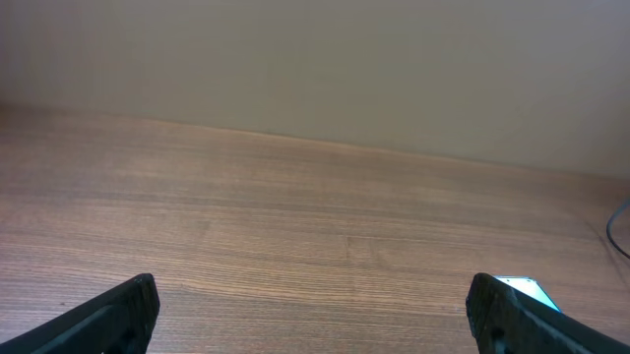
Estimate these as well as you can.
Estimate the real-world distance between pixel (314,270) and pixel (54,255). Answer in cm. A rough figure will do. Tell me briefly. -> Measured in 3D, the distance from pixel (314,270) to pixel (54,255) is 25 cm.
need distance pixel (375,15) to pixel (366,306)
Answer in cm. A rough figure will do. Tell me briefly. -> The straight-line distance between pixel (375,15) and pixel (366,306) is 45 cm.
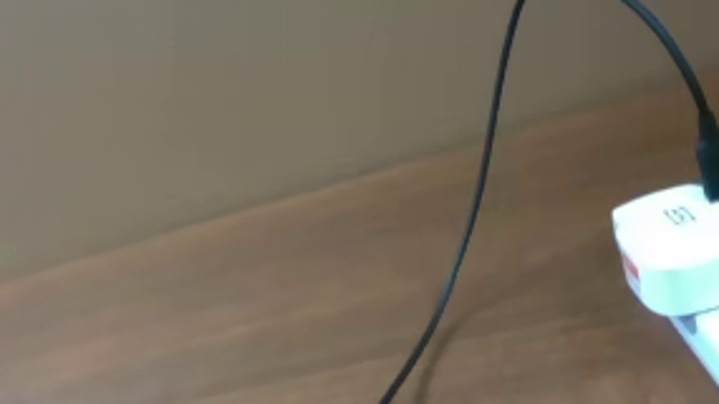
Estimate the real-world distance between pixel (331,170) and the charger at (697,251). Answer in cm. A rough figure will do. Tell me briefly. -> Measured in 3D, the distance from pixel (331,170) to the charger at (697,251) is 34 cm.
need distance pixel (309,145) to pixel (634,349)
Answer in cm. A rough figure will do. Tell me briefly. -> The straight-line distance between pixel (309,145) and pixel (634,349) is 32 cm.
